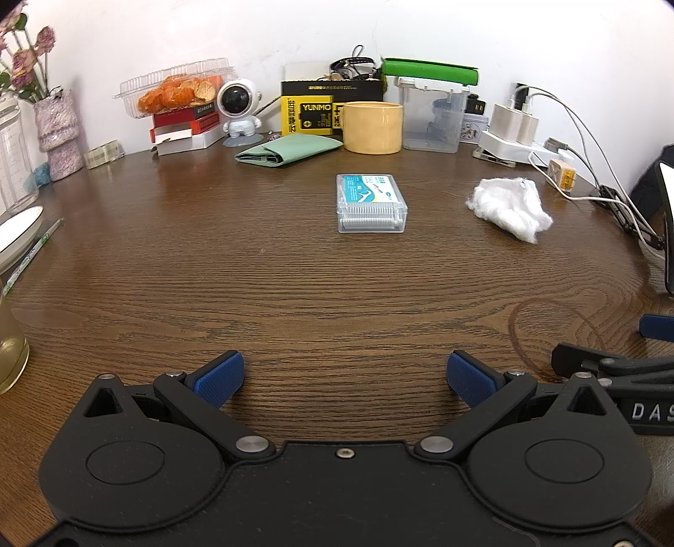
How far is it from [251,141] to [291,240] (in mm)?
375

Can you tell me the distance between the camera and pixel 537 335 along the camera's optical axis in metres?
0.166

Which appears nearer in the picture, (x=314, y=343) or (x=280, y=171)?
(x=314, y=343)

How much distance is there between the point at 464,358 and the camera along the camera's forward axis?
12.6 centimetres

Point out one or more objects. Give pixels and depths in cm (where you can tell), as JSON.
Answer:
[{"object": "yellow cup", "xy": [372, 126], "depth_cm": 42.1}, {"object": "small clear plastic container", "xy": [372, 204]}, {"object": "folded green cloth", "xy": [289, 150], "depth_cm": 39.9}, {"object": "green lid", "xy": [431, 71], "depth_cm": 39.6}, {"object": "plate", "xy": [18, 235]}]

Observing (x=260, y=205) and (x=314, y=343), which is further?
(x=260, y=205)

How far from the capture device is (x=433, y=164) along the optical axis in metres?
0.418

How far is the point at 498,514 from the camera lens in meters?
0.036

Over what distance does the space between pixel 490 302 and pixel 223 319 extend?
169 mm

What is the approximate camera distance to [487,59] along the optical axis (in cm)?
50.7

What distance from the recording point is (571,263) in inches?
9.02

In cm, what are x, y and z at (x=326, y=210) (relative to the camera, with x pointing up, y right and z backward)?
(6.4, -1.8, -29.4)

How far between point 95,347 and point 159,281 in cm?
7.3

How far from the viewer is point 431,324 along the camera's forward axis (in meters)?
0.177

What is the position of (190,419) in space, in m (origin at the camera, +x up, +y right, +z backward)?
(-0.035, -0.039, -0.066)

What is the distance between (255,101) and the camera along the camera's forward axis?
488 mm

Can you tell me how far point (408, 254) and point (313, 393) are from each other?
133 millimetres

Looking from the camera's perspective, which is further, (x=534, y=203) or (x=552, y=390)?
(x=534, y=203)
